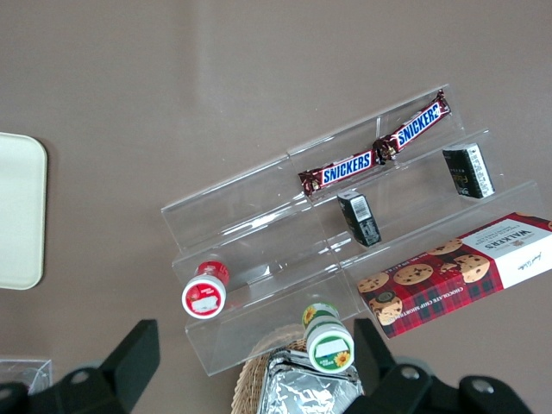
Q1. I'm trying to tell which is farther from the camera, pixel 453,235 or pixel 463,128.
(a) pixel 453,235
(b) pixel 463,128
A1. b

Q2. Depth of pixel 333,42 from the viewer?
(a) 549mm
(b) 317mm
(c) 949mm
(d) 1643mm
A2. a

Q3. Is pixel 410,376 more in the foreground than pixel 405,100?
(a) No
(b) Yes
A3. b

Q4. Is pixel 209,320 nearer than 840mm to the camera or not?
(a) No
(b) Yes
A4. b

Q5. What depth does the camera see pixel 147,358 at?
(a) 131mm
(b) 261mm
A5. a

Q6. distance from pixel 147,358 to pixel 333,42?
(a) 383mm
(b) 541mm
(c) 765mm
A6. b

